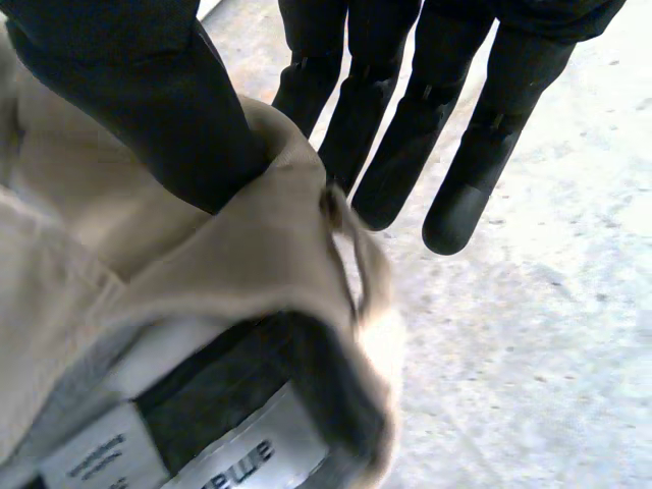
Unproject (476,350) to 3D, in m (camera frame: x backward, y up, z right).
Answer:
(-0.632, -0.173, 0.243)

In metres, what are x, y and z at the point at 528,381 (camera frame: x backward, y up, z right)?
(-0.604, -0.213, 0.312)

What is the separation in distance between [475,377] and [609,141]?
0.430m

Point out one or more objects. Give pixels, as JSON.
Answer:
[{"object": "waistband", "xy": [255, 276]}]

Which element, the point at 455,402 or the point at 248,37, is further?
the point at 248,37

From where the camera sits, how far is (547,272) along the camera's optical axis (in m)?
0.622

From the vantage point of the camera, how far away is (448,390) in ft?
2.077

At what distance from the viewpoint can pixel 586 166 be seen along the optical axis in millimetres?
633

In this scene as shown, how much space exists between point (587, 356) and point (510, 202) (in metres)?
0.257

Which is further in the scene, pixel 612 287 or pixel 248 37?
pixel 248 37

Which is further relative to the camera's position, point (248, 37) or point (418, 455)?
point (248, 37)

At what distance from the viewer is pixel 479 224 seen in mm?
664

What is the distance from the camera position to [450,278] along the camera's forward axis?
66.1cm

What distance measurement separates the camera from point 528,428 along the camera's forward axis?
59.3 cm

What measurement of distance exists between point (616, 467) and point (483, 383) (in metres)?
0.197

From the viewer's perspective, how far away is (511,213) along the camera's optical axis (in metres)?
0.652

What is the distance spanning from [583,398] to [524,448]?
113 millimetres

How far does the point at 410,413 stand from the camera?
0.643 m
